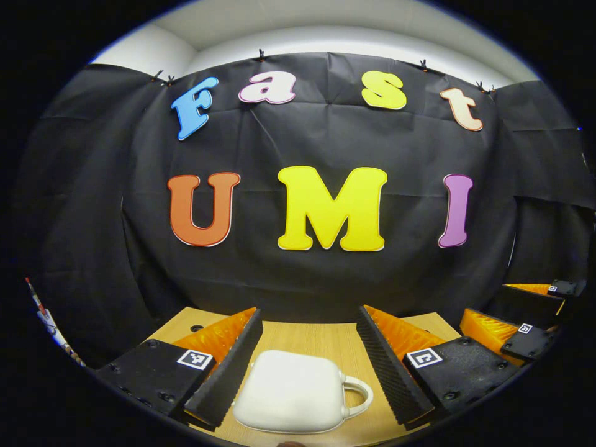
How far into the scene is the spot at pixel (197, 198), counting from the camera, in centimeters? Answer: 63.8 cm
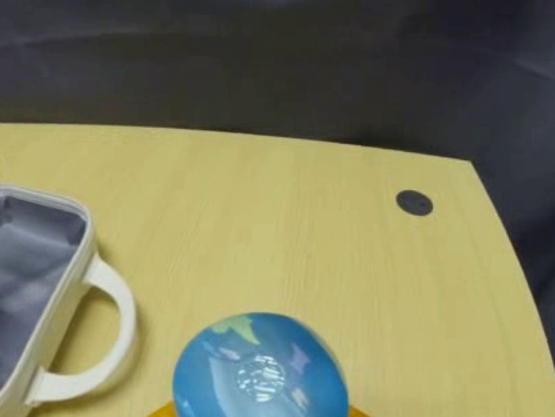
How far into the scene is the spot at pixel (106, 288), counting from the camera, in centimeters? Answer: 40.6 cm
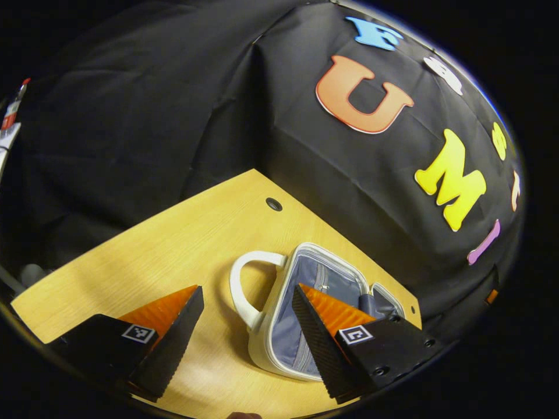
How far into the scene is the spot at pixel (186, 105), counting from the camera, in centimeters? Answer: 36.9 cm
